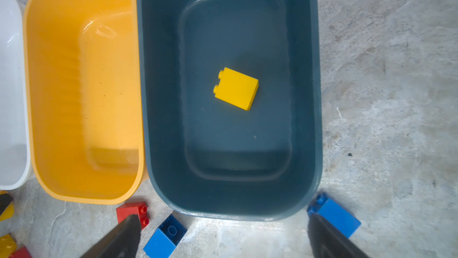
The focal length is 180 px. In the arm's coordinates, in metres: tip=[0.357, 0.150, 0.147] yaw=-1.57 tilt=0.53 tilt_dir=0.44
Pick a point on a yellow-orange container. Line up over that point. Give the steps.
Yellow-orange container: at (81, 46)
Spot straight below the gripper: (248, 166)
Gap right in the image ~ -0.251 m
Gap up in the image ~ 0.161 m
Image right, in the arm's axes = (cos(yaw), sin(yaw)) = (cos(-1.57), sin(-1.57)) = (0.001, -1.000)
Image up, in the arm's axes = (-sin(yaw), cos(yaw)) = (1.000, 0.001)
Move = gap right * image right + gap up * image up = -0.251 * (0.001, -1.000) + 0.161 * (1.000, 0.001) = (0.161, 0.251) m
Target = tip + move = (0.357, 0.150) + (0.161, 0.251) = (0.518, 0.401) m
Distance to move = sqrt(0.161**2 + 0.251**2) = 0.298 m
Lined up to begin with (within 0.02 m)? 0.298 >= 0.02, so no
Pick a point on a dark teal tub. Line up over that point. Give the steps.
Dark teal tub: at (235, 163)
Spot straight below the gripper: (248, 166)
Gap right in the image ~ -0.017 m
Gap up in the image ~ 0.003 m
Image right, in the arm's axes = (cos(yaw), sin(yaw)) = (cos(-1.57), sin(-1.57)) = (0.001, -1.000)
Image up, in the arm's axes = (-sin(yaw), cos(yaw)) = (1.000, 0.001)
Move = gap right * image right + gap up * image up = -0.017 * (0.001, -1.000) + 0.003 * (1.000, 0.001) = (0.003, 0.017) m
Target = tip + move = (0.357, 0.150) + (0.003, 0.017) = (0.360, 0.167) m
Distance to move = sqrt(0.003**2 + 0.017**2) = 0.017 m
Lined up to begin with (within 0.02 m)? 0.017 < 0.02, so yes
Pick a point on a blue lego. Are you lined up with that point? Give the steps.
Blue lego: at (159, 248)
Spot straight below the gripper: (248, 166)
Gap right in the image ~ -0.108 m
Gap up in the image ~ -0.095 m
Image right, in the arm's axes = (cos(yaw), sin(yaw)) = (cos(-1.57), sin(-1.57)) = (0.001, -1.000)
Image up, in the arm's axes = (-sin(yaw), cos(yaw)) = (1.000, 0.001)
Move = gap right * image right + gap up * image up = -0.108 * (0.001, -1.000) + (-0.095) * (1.000, 0.001) = (-0.095, 0.108) m
Target = tip + move = (0.357, 0.150) + (-0.095, 0.108) = (0.262, 0.258) m
Distance to move = sqrt((-0.095)**2 + 0.108**2) = 0.144 m
Lined up (within 0.02 m)? 0.144 >= 0.02, so no
